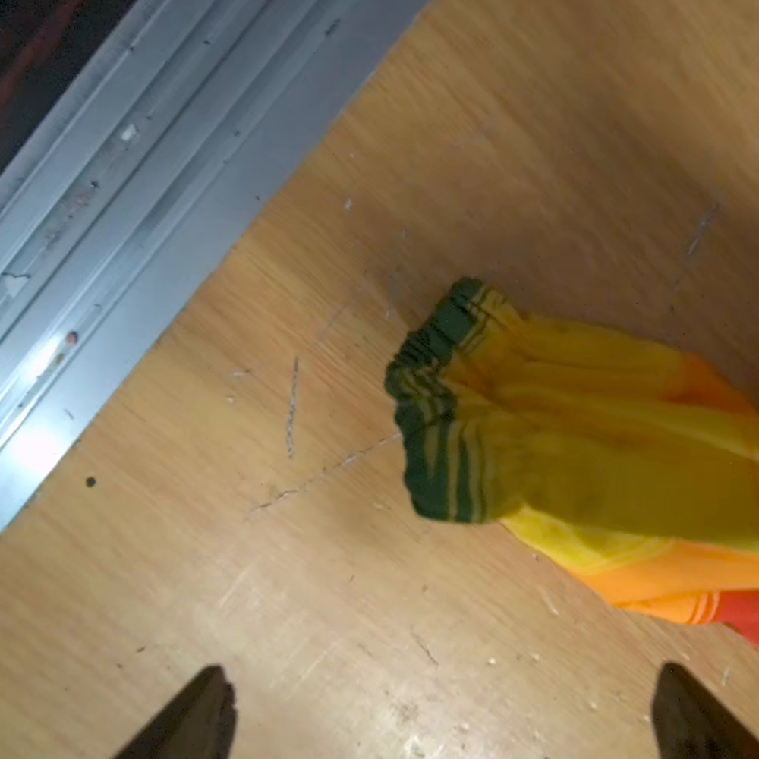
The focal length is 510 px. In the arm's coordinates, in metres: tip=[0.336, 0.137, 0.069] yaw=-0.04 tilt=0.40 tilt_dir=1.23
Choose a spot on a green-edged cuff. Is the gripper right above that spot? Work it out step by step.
Green-edged cuff: at (442, 411)
Going straight down, the gripper lands at: (395, 550)
Error right in the image ≈ 0.010 m
Error up in the image ≈ 0.043 m
Image right, in the arm's axes = (cos(yaw), sin(yaw)) = (cos(-0.04), sin(-0.04)) = (0.999, -0.040)
Image up, in the arm's axes = (-sin(yaw), cos(yaw)) = (0.040, 0.999)
Move = error right * image right + error up * image up = 0.010 * (0.999, -0.040) + 0.043 * (0.040, 0.999) = (0.012, 0.043) m
Goal = tip + move = (0.336, 0.137) + (0.012, 0.043) = (0.348, 0.180) m
Distance to move = sqrt(0.012^2 + 0.043^2) = 0.045 m
Lined up (within 0.02 m)? 0.045 >= 0.02, so no
